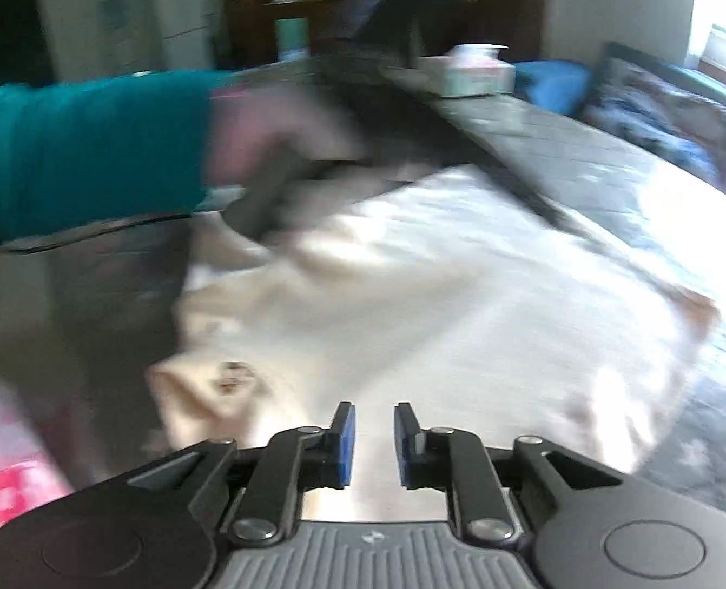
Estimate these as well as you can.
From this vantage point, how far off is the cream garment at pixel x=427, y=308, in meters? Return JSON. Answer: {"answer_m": 0.251}
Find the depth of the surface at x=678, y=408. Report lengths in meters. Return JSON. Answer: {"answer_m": 0.184}
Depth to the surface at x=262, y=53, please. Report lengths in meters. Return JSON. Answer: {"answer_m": 3.700}
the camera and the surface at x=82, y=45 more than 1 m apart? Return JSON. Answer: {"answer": true}
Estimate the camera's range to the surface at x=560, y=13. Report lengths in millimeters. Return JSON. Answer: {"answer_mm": 1507}
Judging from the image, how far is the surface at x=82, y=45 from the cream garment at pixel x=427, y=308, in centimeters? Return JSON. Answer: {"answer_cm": 476.0}
